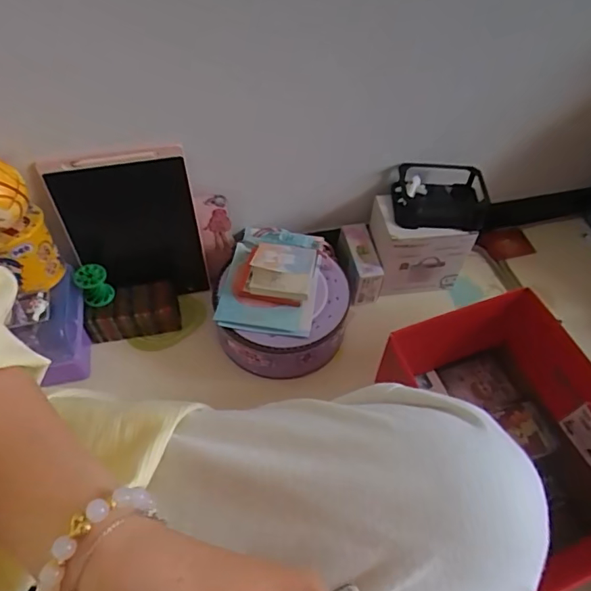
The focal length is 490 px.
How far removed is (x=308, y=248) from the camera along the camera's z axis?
73.3cm

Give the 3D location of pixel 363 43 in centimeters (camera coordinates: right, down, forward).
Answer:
(6.4, -23.8, 46.7)

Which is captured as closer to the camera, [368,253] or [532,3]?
[532,3]

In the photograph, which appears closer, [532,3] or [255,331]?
[532,3]

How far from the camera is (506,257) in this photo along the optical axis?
0.890 m

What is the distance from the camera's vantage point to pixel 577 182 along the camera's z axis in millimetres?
861

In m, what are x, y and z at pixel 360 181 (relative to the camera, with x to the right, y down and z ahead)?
(0.105, -0.185, 0.802)

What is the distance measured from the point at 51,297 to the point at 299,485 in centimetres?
55.7

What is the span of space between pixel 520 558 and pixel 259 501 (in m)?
0.134

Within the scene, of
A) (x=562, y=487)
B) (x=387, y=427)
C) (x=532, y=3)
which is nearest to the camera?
(x=387, y=427)

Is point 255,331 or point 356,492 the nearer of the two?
point 356,492

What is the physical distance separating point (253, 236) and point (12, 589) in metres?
0.593

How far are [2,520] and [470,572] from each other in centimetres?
22.2

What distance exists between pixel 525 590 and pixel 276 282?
1.607 feet

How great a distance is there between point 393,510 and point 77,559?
0.146 meters

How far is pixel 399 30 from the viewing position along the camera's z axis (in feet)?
1.469

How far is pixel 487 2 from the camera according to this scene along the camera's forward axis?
0.440 m

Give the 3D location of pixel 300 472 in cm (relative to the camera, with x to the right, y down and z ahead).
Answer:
(0.3, 9.3, 26.0)

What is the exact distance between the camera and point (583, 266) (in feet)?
2.833

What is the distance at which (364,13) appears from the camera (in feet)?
1.307

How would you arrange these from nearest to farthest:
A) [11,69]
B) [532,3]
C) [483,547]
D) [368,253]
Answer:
[483,547] → [532,3] → [11,69] → [368,253]

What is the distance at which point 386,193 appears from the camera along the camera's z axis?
2.605ft

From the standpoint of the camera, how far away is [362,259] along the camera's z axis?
0.778 m
